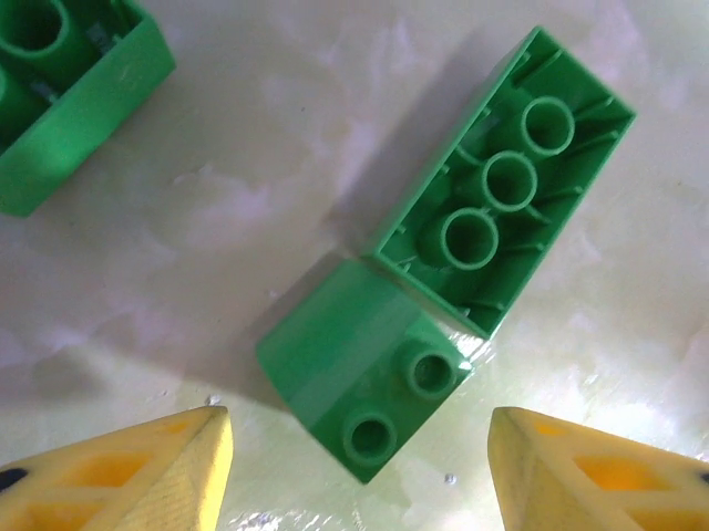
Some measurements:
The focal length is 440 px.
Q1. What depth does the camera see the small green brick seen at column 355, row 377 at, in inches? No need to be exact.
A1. 3 in, roughly.

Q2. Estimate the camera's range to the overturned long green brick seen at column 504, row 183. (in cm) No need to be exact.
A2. It's roughly 10 cm from the lens.

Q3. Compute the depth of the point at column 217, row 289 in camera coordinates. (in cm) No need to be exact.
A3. 10 cm, roughly.

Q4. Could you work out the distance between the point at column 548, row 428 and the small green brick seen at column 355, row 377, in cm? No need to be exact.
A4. I'd say 4 cm.

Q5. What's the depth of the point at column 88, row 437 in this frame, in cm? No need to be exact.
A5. Maybe 10 cm.

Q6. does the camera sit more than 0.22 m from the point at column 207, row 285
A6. No.

